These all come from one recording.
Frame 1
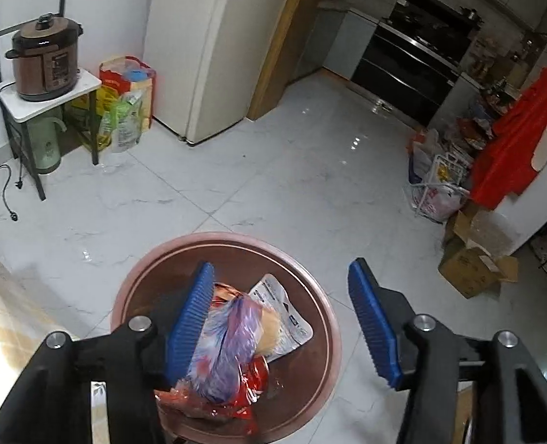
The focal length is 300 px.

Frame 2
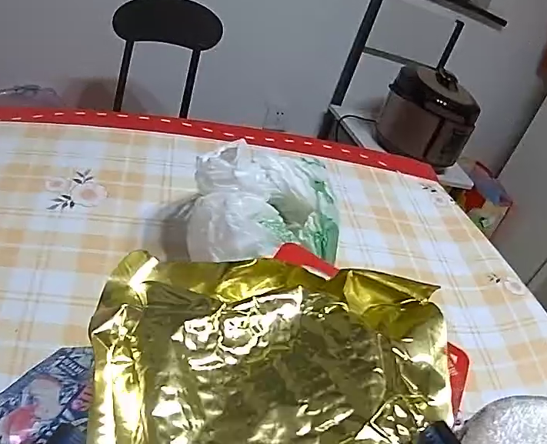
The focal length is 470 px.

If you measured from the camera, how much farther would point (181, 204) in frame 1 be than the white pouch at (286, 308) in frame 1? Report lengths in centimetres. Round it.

87 cm

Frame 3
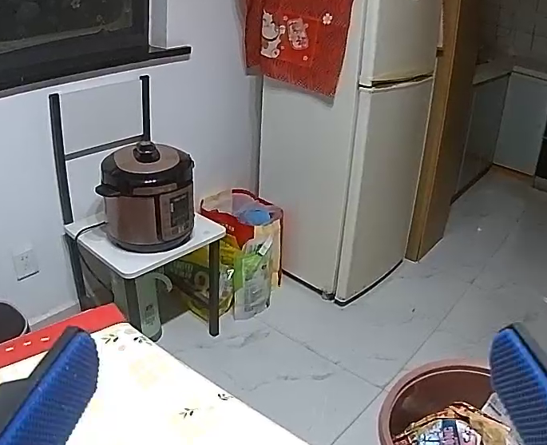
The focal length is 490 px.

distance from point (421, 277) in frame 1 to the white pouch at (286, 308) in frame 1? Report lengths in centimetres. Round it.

131 cm

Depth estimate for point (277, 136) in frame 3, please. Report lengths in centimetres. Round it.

183 cm

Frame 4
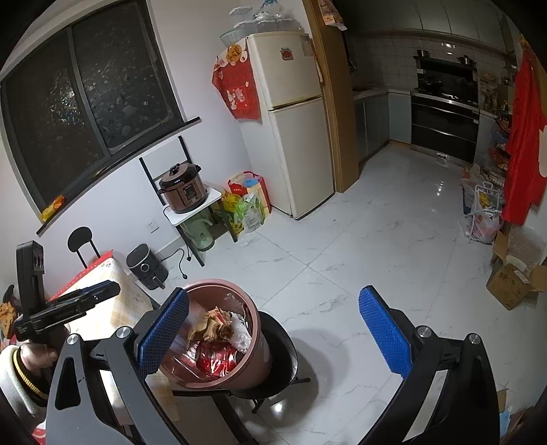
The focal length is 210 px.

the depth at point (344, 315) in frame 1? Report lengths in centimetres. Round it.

116 cm

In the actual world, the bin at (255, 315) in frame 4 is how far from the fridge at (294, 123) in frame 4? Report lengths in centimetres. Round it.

119 cm

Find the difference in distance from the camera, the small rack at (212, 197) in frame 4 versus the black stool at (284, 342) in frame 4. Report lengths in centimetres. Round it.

81 cm

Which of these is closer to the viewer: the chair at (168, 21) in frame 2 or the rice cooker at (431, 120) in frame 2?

The chair

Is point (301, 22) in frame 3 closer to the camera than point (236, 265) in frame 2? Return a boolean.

False

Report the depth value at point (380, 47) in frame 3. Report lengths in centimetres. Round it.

144 cm

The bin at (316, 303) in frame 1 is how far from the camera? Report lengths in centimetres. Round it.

37 cm

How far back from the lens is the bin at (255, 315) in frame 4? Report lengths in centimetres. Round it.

38 cm

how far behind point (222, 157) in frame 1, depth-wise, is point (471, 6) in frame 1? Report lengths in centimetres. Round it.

36 cm

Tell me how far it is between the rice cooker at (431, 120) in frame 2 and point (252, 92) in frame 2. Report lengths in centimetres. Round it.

57 cm

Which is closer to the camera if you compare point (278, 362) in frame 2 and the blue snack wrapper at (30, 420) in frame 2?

Point (278, 362) in frame 2

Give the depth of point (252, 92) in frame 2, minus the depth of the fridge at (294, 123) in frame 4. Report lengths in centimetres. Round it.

28 cm

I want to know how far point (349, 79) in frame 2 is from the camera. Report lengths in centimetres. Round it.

153 cm

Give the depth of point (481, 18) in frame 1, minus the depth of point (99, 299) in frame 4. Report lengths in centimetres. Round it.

172 cm

